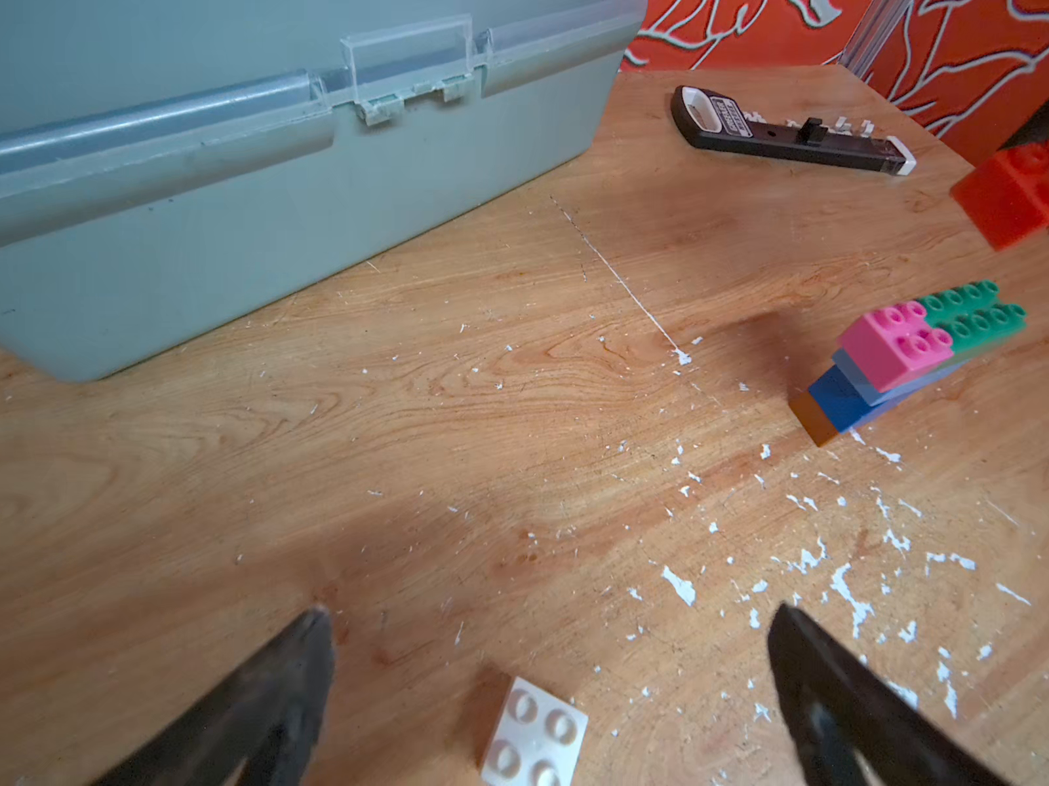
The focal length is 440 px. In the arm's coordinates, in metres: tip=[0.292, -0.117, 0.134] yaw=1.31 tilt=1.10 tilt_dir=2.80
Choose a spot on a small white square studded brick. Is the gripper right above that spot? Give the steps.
Small white square studded brick: at (535, 731)
Going straight down, the gripper lands at: (502, 674)
Gap right in the picture ≈ 0.011 m
Gap up in the picture ≈ -0.019 m
Picture right, in the arm's axes = (cos(yaw), sin(yaw)) = (cos(1.31), sin(1.31)) = (0.258, 0.966)
Picture up, in the arm's axes = (-sin(yaw), cos(yaw)) = (-0.966, 0.258)
Move = gap right · picture right + gap up · picture up = 0.011 · (0.258, 0.966) + (-0.019) · (-0.966, 0.258) = (0.021, 0.006) m
New position = tip + move = (0.292, -0.117) + (0.021, 0.006) = (0.313, -0.111) m
Length of the move = √(0.021² + 0.006²) = 0.022 m
Lined up (within 0.02 m)? 0.022 ≥ 0.02, so no
